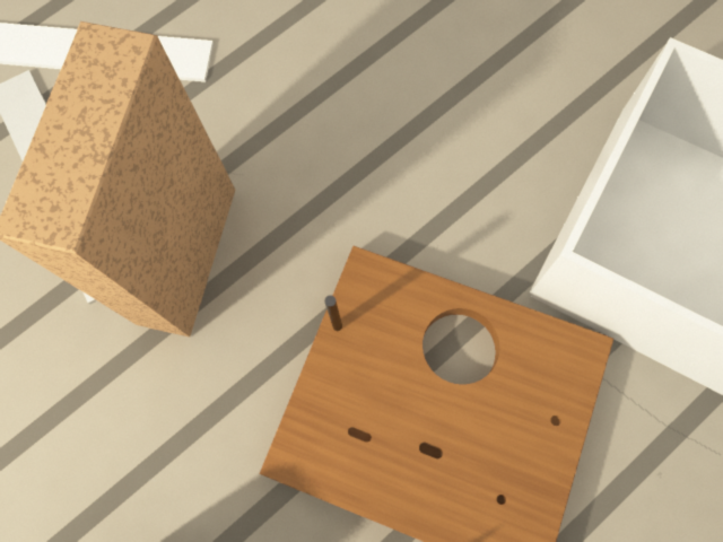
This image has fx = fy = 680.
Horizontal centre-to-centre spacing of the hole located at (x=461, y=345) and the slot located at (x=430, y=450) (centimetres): 5.2
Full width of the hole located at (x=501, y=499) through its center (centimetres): 0.4
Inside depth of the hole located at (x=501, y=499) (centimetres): 0.6
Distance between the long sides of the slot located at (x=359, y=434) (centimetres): 0.4
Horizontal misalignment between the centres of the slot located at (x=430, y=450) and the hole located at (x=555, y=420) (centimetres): 6.0
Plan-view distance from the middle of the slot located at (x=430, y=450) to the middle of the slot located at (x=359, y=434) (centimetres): 3.4
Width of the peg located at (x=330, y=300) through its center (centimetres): 0.5
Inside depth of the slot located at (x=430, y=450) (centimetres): 0.9
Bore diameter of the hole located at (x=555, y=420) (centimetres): 0.5
